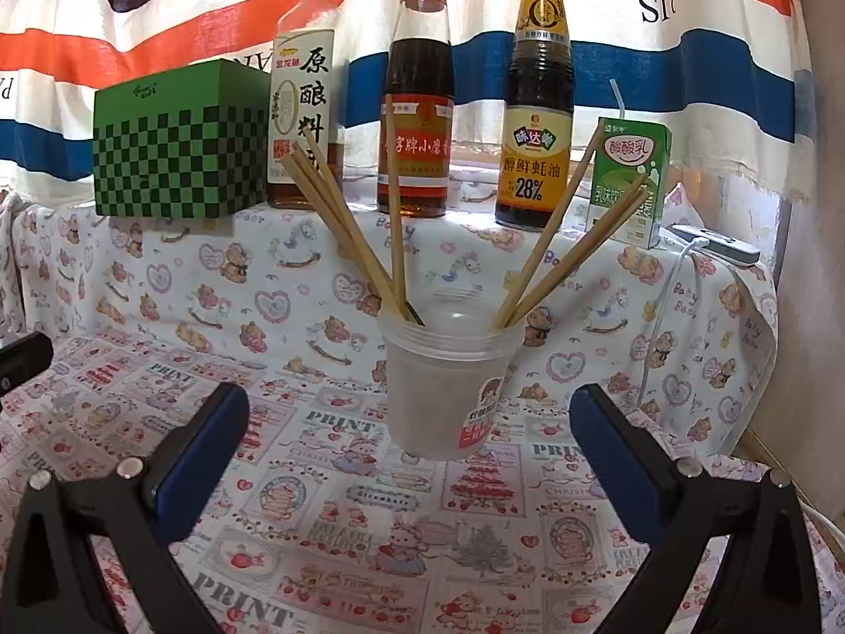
> Tell me the distance between the camera and the small drink carton.
[a] 26.6 cm
[b] 43.6 cm
[a] 26.6 cm
> Tell me the distance between the camera and the chopstick located at <635, 196>.
[a] 18.6 cm
[b] 37.6 cm
[a] 18.6 cm
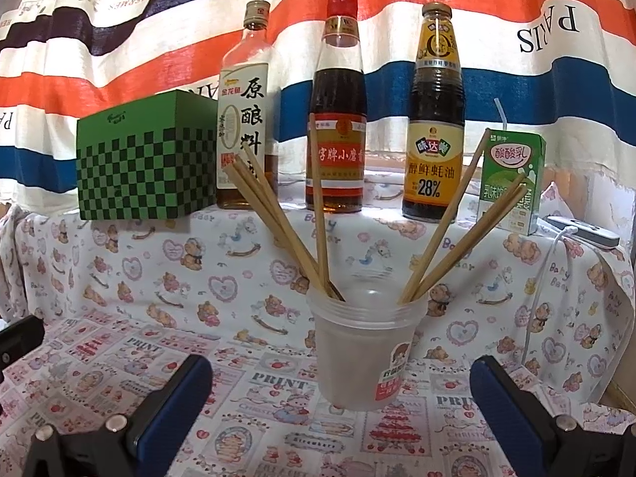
> Tell me the distance between the camera and the frosted cup.
[a] 5.9 cm
[b] 38.6 cm
[c] 11.1 cm
[d] 20.7 cm
[d] 20.7 cm
> Tell me the distance between the camera and the chopstick located at <517, 189>.
[a] 9.0 cm
[b] 2.2 cm
[c] 4.4 cm
[d] 18.2 cm
[d] 18.2 cm
